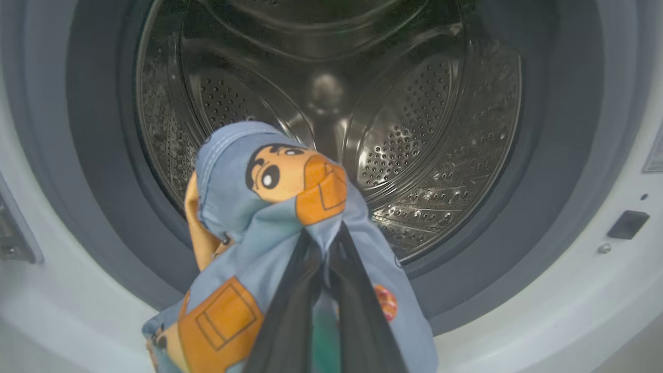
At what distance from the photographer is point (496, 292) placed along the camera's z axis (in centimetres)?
18.3

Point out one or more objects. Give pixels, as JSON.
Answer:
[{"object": "blue garment", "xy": [269, 206]}]

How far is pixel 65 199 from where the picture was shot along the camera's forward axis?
0.403ft

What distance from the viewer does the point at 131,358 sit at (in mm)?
191

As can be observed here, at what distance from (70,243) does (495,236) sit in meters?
0.285

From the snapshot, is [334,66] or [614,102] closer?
[614,102]

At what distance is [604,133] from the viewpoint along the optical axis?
12.4 centimetres

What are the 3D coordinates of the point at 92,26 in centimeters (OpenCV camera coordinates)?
(-10.0, -6.7, 9.8)

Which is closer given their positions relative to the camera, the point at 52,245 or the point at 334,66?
the point at 52,245

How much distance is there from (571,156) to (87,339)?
1.130 feet

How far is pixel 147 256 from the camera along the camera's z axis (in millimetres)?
158

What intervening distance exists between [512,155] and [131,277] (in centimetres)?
28.2

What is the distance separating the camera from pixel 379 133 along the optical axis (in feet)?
1.472

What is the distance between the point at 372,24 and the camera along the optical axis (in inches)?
13.31

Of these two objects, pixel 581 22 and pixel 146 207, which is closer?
pixel 581 22

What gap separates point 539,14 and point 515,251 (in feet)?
0.489

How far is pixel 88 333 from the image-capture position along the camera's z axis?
17.5 centimetres

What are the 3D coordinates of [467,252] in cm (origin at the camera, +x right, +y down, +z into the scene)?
(11.5, 5.6, 21.5)
